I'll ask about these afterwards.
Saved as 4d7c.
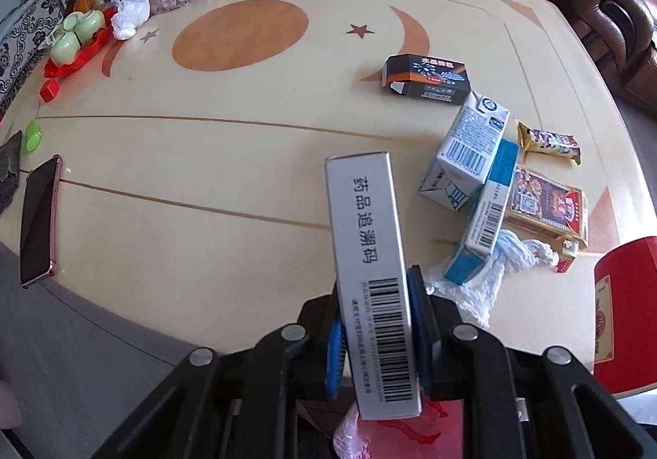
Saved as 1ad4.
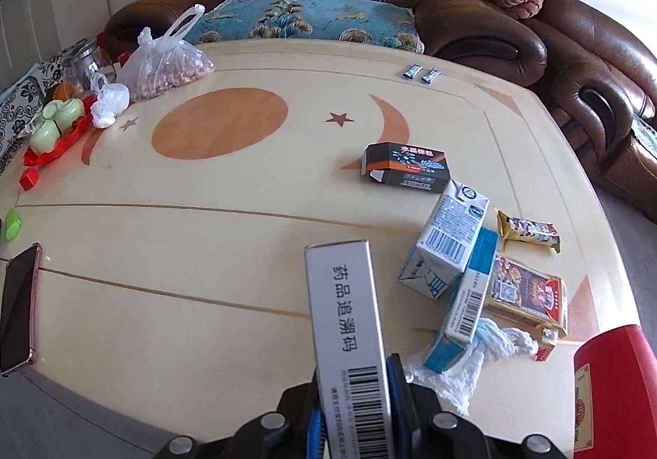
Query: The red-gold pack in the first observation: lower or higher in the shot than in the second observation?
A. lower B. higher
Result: B
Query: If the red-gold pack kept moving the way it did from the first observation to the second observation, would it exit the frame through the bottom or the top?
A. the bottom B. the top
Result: A
